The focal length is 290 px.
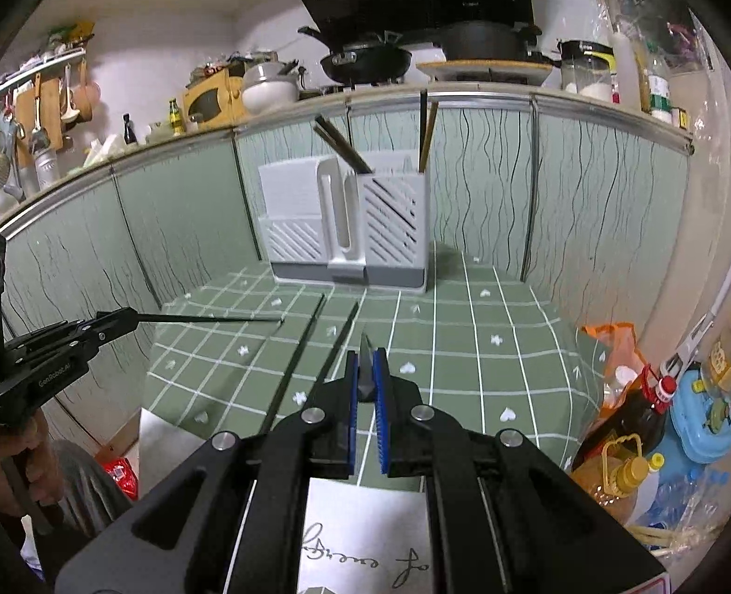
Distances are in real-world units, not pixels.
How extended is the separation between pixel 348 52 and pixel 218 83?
642mm

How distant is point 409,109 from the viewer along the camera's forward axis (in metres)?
0.553

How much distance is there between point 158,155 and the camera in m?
0.581

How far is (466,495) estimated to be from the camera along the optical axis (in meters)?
0.049

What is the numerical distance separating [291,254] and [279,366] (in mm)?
179

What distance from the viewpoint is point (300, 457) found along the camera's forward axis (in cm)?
6.3

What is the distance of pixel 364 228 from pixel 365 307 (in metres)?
0.102

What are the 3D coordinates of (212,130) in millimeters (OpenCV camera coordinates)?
(-496, -538, 715)

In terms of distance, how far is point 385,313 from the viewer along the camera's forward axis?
1.177 feet

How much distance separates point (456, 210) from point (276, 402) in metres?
0.583

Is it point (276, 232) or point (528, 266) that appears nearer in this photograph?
point (276, 232)

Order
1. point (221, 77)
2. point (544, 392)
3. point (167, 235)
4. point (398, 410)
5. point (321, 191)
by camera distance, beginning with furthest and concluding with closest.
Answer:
1. point (221, 77)
2. point (167, 235)
3. point (321, 191)
4. point (544, 392)
5. point (398, 410)

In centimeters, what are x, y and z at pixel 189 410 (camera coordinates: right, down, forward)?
(-18.7, 12.2, 24.7)

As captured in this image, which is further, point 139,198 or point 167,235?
point 167,235

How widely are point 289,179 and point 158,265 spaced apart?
58.8 centimetres

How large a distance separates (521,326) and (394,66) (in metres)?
0.904

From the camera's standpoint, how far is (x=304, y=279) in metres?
0.431

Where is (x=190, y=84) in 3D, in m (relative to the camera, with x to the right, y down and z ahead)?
(-0.860, -1.043, 0.913)

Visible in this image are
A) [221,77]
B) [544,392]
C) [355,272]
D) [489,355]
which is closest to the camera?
[544,392]

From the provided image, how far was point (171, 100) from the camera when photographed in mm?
899

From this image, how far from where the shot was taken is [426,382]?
26.4 cm

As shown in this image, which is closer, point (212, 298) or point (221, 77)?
point (212, 298)

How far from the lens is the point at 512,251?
62.9cm
